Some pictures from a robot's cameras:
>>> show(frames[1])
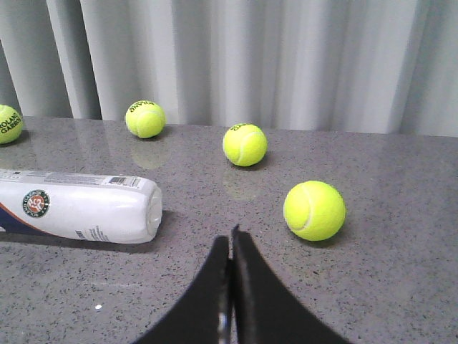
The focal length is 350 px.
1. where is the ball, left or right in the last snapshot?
Right.
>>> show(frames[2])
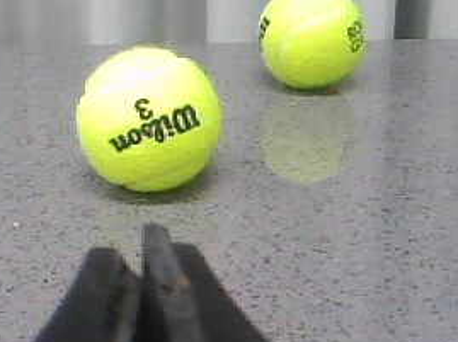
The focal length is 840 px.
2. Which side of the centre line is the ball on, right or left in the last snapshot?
Left.
